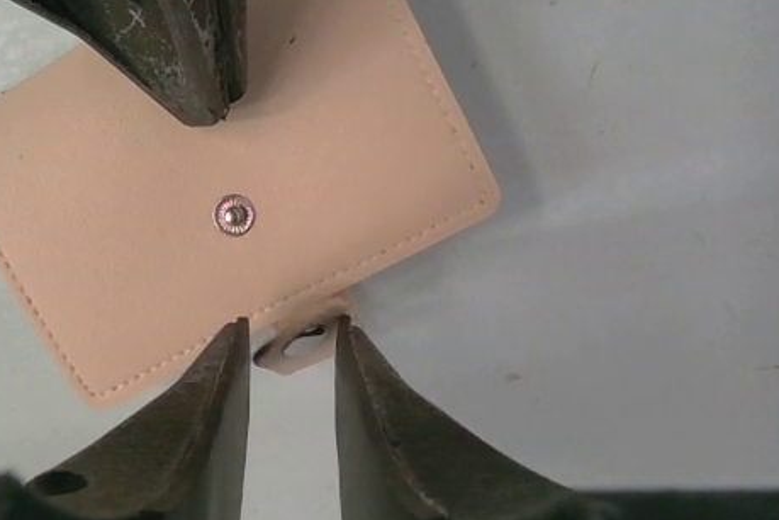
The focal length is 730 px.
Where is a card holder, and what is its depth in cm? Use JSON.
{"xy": [114, 196], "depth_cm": 15.6}
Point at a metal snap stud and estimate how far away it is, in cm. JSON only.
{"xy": [235, 213], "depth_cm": 15.5}
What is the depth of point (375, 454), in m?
0.084
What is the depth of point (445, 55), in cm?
17.0
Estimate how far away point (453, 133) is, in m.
0.150
